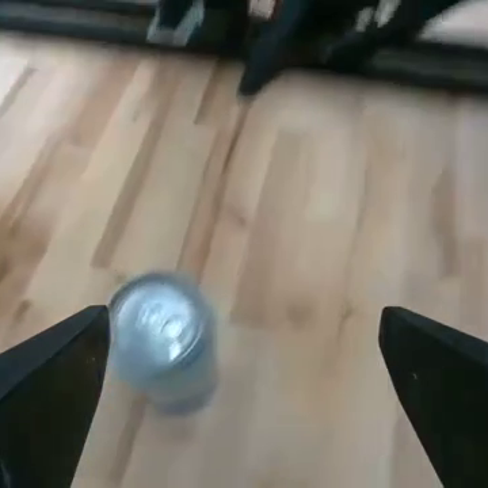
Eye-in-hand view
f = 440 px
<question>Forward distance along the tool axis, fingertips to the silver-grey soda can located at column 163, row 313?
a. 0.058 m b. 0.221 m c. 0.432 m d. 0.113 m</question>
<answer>d</answer>
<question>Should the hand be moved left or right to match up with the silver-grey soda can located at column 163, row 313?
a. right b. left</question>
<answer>b</answer>
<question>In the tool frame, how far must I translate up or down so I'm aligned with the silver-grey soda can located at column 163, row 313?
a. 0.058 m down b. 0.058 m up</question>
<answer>a</answer>
